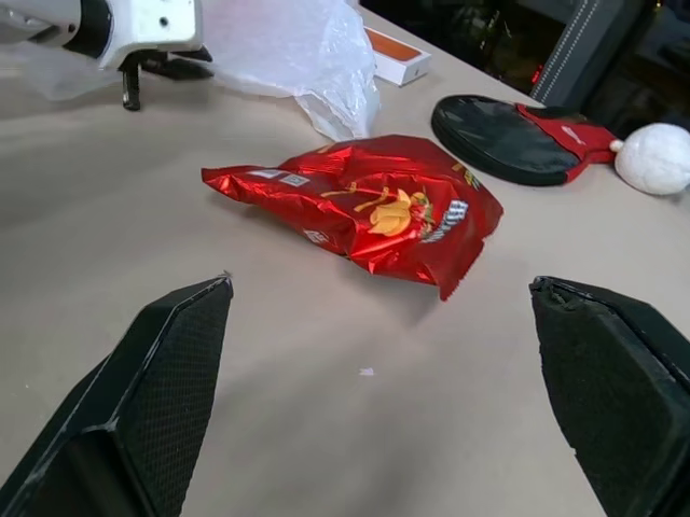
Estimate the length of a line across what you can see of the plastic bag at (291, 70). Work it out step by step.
True span ~ 16.5 cm
Edges: (214, 70), (374, 70)
Apparent span = 374 - 214 = 160 px
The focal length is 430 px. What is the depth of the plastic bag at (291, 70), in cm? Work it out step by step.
Distance from the camera = focal length * true span / apparent span = 430 * 16.5 / 160 = 44.3 cm
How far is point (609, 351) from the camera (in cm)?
6.9
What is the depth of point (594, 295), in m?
0.079
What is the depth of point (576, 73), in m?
0.771
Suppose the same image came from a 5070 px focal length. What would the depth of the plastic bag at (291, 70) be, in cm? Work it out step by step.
Distance from the camera = focal length * true span / apparent span = 5070 * 16.5 / 160 = 522.8 cm
